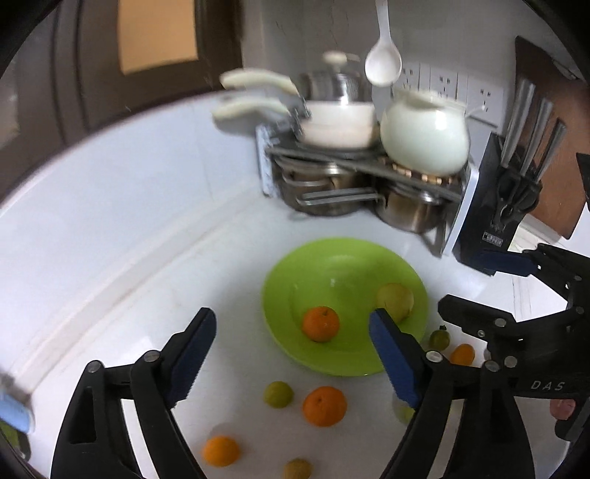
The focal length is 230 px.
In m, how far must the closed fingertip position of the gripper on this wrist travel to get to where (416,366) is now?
0.08

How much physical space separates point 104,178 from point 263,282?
28.6 cm

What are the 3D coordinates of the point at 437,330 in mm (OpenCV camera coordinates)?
(175, 98, 222)

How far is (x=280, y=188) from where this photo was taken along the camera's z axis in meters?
0.49

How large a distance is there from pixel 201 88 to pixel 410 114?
37.9 centimetres

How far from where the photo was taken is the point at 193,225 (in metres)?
0.38

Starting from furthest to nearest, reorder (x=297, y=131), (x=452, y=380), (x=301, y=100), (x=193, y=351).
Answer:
(x=297, y=131), (x=301, y=100), (x=193, y=351), (x=452, y=380)

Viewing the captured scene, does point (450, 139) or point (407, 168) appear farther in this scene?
point (407, 168)

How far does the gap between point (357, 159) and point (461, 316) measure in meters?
0.30

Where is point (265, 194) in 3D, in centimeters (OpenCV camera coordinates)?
(-6.4, -12.8, 51.4)

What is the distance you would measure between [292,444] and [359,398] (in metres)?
0.08

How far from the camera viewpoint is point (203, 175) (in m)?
0.38

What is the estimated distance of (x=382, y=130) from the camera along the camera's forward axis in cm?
29.7

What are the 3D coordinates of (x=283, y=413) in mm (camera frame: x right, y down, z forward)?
(-10, 167, 187)

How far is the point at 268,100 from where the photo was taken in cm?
32.3

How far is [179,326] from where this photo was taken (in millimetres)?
268

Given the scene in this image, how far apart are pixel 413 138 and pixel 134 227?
0.44 m

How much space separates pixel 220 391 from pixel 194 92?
49.1cm

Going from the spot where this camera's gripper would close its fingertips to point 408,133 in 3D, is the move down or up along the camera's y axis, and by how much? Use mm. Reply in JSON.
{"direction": "up", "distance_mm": 196}

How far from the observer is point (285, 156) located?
0.40 m

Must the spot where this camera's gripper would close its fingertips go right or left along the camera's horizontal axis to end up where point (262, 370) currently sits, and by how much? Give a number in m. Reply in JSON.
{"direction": "left", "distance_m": 0.034}

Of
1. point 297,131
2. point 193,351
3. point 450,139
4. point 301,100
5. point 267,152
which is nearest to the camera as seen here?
point 193,351

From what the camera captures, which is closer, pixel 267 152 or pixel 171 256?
pixel 171 256

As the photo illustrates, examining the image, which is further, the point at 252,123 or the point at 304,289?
the point at 252,123

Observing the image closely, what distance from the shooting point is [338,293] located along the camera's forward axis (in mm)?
297

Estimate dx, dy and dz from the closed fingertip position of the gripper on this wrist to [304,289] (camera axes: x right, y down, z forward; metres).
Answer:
(0.016, 0.020, 0.174)

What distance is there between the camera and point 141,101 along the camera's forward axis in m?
0.26
